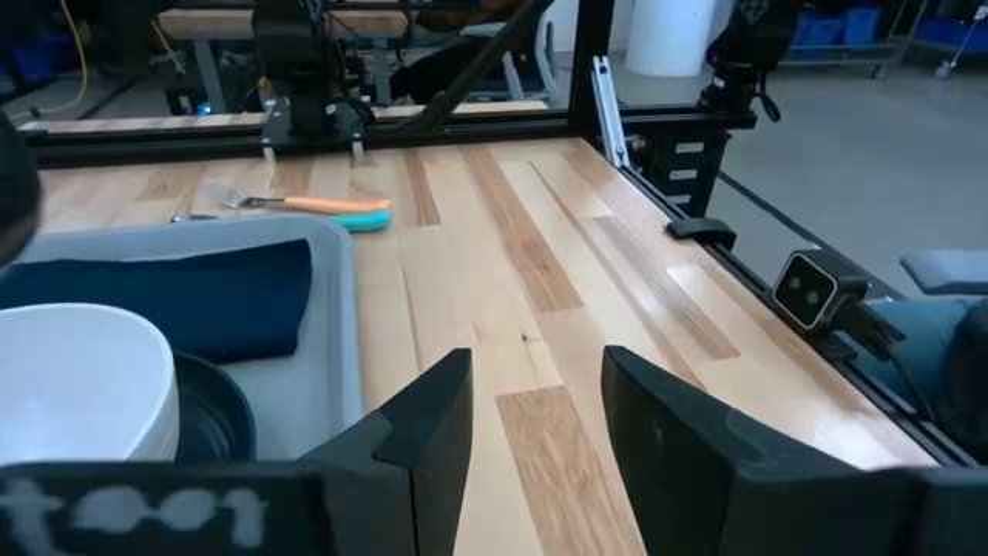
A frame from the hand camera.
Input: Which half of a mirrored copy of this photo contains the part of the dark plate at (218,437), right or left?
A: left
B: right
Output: B
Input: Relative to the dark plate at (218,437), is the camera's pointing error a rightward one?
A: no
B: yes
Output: B
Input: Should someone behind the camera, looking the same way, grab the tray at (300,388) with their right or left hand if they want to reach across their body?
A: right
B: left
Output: A
